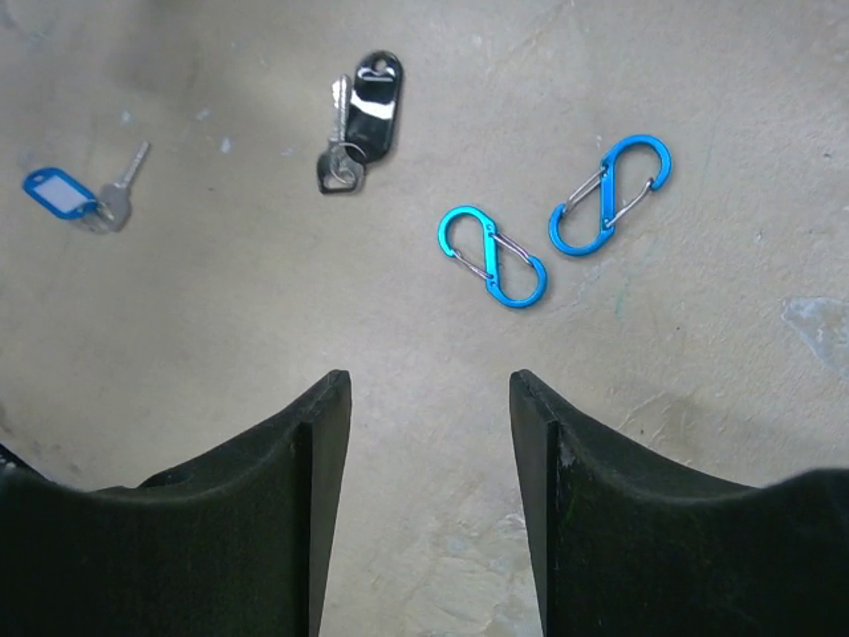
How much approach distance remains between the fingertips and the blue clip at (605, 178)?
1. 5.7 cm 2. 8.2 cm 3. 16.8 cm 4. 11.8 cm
2. 8.2 cm
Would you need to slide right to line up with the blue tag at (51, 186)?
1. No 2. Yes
1. No
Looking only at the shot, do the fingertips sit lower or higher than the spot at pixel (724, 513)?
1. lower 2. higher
2. higher
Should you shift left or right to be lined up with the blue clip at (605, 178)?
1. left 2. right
2. right
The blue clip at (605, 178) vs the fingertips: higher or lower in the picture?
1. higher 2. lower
1. higher
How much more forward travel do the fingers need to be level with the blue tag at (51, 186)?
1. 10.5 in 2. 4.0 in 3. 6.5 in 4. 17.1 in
3. 6.5 in
